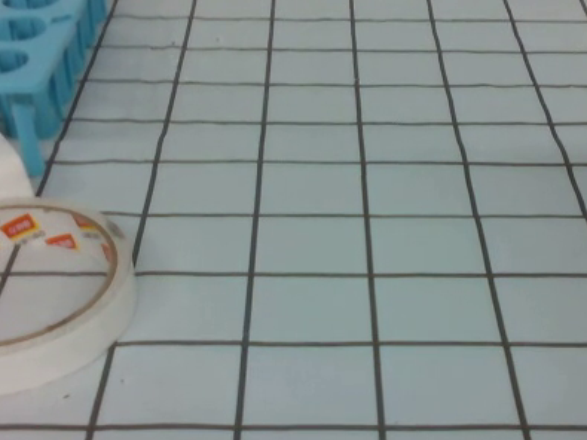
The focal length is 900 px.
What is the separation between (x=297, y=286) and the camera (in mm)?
327

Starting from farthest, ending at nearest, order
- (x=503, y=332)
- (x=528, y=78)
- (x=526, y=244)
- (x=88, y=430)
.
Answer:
(x=528, y=78), (x=526, y=244), (x=503, y=332), (x=88, y=430)

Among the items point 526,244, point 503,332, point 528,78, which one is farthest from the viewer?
point 528,78

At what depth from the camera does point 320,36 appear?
48.1cm

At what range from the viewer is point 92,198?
36.7 cm

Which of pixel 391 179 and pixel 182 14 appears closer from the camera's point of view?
pixel 391 179

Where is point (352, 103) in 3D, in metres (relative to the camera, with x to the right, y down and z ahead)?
(0.028, -0.055, 0.430)

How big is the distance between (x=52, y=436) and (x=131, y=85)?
210 mm

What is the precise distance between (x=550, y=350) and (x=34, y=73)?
0.217 metres

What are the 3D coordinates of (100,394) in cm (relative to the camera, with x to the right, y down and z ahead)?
(-6.1, 5.6, 28.5)

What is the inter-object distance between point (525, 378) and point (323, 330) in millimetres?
70

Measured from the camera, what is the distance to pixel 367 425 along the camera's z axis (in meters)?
0.276

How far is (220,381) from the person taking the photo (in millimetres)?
290

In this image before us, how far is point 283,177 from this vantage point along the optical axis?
38.2 cm

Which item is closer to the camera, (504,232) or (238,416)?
(238,416)

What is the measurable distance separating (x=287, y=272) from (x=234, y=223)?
0.119 ft

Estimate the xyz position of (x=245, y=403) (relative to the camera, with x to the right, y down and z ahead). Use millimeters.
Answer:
(-15, 58, 283)

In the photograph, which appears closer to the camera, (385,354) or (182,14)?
(385,354)

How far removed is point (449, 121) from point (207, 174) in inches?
4.64

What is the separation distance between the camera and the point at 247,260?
1.110 ft

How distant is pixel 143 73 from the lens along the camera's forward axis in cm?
44.7

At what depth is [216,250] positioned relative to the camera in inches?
13.49

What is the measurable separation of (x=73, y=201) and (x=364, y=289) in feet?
0.409
